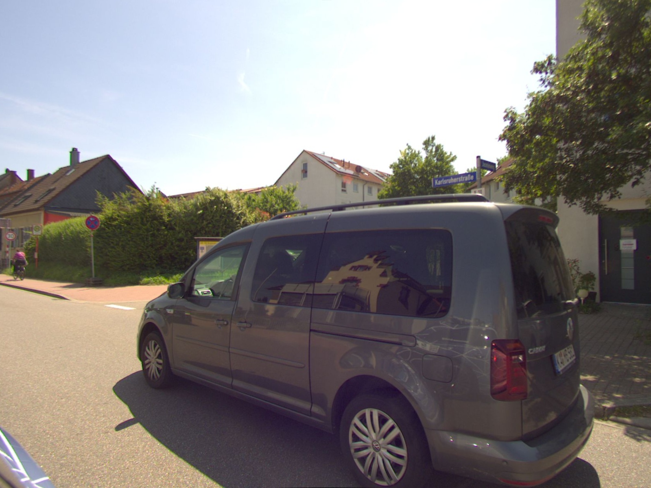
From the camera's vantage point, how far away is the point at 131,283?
1690 centimetres

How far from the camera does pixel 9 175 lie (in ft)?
166

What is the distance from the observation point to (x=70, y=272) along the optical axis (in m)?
20.1

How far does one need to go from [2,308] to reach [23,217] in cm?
2748

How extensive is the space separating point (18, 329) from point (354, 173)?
4811cm

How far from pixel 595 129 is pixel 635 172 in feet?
2.84

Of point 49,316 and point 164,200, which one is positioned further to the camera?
point 164,200

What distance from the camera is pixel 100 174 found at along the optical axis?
3432cm

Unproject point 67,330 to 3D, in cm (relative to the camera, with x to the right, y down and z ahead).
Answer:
(-490, 159, 777)

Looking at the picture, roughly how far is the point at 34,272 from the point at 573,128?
2732 centimetres

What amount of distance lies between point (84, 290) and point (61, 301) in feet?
9.17

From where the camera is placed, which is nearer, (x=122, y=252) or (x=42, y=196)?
(x=122, y=252)

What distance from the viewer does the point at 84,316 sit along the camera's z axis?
9.60 meters

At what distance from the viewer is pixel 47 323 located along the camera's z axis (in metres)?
8.60

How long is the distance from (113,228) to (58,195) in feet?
59.1

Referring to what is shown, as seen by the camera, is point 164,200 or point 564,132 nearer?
point 564,132

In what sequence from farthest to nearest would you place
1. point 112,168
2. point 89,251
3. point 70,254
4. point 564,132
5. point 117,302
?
point 112,168
point 70,254
point 89,251
point 117,302
point 564,132

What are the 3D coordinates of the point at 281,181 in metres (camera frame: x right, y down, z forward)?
(-5.85, -8.18, 54.80)

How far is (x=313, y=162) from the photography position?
167 feet

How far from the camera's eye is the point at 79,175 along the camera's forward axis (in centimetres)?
3373

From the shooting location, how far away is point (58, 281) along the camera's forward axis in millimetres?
20293

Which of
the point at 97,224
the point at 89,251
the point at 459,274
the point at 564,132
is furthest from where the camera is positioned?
the point at 89,251

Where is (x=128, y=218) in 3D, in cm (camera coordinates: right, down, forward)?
(-877, -112, 1821)
